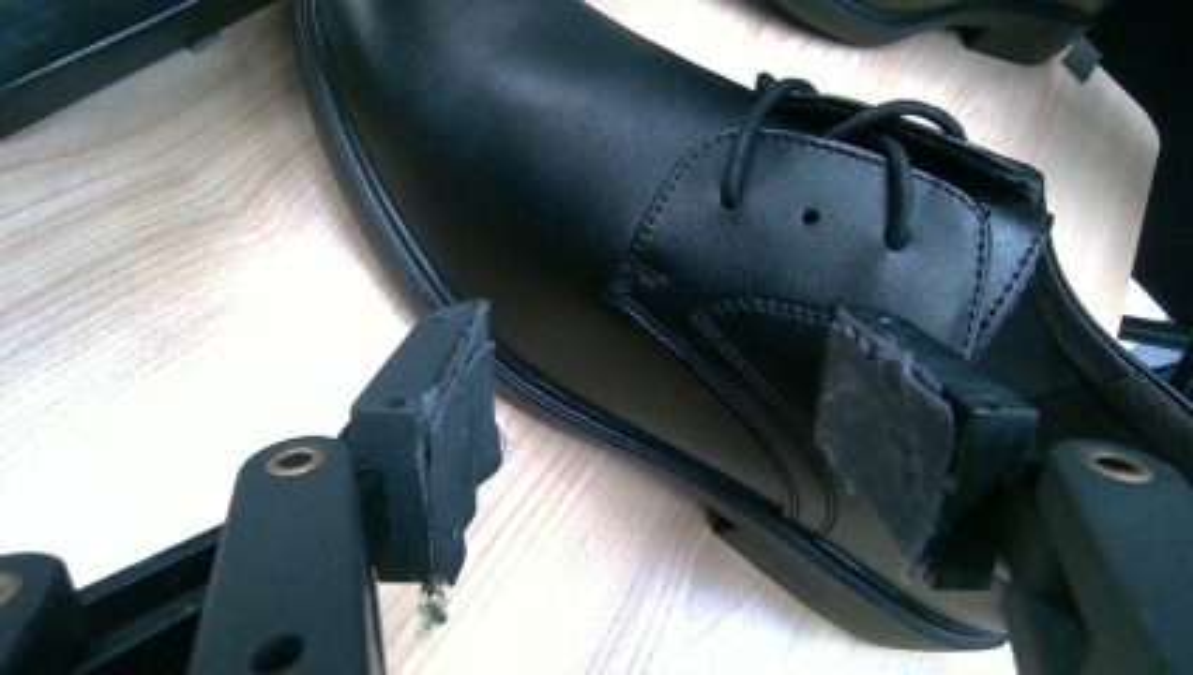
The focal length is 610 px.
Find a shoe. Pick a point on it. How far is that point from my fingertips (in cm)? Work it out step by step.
Where the fingertips would meet: at (648, 378), depth ~ 11.4 cm
Shoe: at (685, 217), depth ~ 13.5 cm
Forward = object depth - fingertip depth = 13.5 - 11.4 = 2.1 cm
Right of the fingertips ~ 1.0 cm
Down from the fingertips ~ -3.4 cm
Total distance = sqrt(forward**2 + right**2 + down**2) = sqrt(2.1**2 + 1.0**2 + (-3.4)**2) = 4.1 cm
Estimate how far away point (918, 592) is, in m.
0.162
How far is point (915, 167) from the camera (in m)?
0.128
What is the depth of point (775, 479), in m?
0.150
